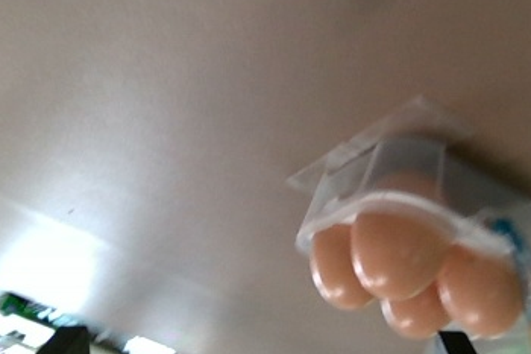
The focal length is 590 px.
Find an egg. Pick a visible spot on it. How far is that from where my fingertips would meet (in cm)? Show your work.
Where the fingertips would meet: at (268, 342), depth ≈ 16.4 cm
Egg: at (331, 269), depth ≈ 28.0 cm
Ahead = object depth − fingertip depth = 28.0 − 16.4 = 11.6 cm
Right of the fingertips ≈ 2.2 cm
Down from the fingertips ≈ 0.7 cm
Straight-line distance = √(ahead² + right² + down²) = √(11.6² + 2.2² + 0.7²) = 11.8 cm
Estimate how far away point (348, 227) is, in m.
0.278
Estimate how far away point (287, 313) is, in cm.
62.4
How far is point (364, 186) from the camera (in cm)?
24.9
